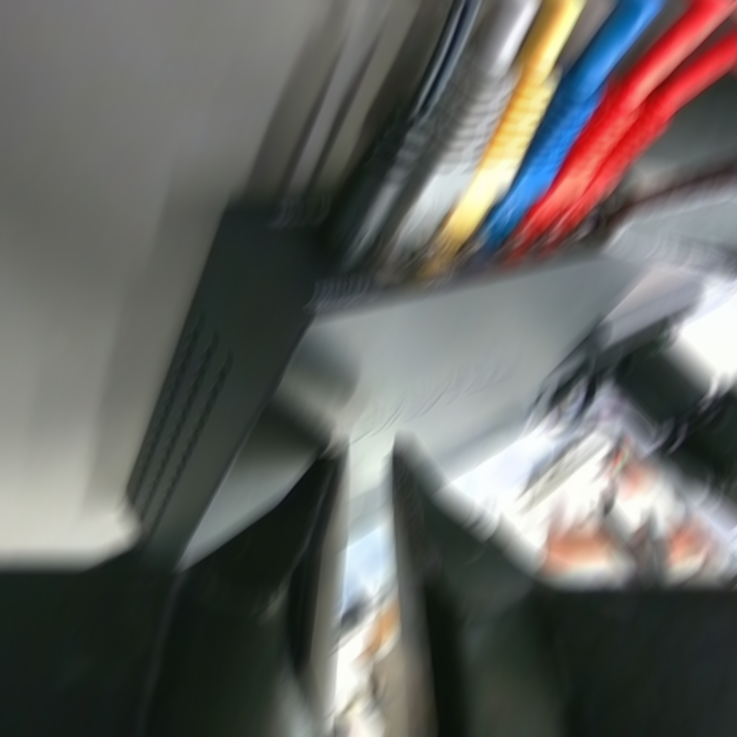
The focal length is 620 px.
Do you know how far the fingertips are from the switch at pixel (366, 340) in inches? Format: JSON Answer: {"answer_in": 1.9}
